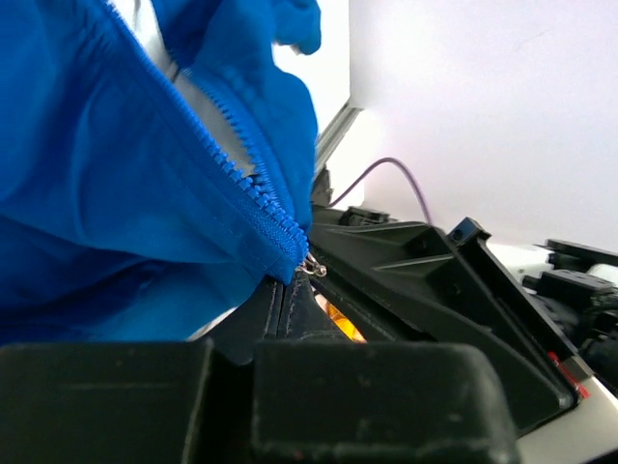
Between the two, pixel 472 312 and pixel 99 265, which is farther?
pixel 99 265

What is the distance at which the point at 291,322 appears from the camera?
9.3 centimetres

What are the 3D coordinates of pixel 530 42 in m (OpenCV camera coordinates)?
(0.330, -0.279, 0.540)

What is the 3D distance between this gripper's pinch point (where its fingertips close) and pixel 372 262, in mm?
39

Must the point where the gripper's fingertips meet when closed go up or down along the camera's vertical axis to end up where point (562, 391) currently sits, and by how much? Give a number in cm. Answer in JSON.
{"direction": "down", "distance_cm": 4.1}

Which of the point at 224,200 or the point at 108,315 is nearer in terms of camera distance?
the point at 224,200

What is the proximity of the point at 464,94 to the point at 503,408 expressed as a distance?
691mm

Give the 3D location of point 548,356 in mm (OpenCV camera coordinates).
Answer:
(98, 48, 148)

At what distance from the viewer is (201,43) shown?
0.245 m

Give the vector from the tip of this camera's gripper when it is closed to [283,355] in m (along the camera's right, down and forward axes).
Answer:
(0.003, -0.004, -0.109)

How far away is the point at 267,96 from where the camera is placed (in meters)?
0.173

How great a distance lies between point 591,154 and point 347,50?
415 mm

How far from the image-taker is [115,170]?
6.45 inches

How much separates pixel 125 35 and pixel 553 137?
2.126ft

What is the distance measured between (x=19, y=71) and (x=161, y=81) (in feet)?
0.190

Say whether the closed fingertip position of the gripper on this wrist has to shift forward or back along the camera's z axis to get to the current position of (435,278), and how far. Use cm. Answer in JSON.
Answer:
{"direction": "forward", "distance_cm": 2.7}

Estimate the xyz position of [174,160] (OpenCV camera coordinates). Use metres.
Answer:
(-0.050, -0.030, 0.150)

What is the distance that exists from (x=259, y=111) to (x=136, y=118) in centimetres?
5.2

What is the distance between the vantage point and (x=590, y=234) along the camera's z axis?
67.4cm

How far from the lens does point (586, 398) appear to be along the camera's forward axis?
0.479 feet

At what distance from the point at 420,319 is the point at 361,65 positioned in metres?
0.612

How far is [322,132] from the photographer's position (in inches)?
24.31

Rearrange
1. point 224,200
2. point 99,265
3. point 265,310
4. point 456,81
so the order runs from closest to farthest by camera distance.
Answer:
point 265,310, point 224,200, point 99,265, point 456,81

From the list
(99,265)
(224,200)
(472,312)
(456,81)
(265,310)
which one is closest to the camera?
(265,310)

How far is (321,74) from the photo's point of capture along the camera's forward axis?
1.715 ft

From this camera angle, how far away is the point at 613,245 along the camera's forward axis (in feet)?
2.164

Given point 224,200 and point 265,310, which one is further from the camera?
point 224,200
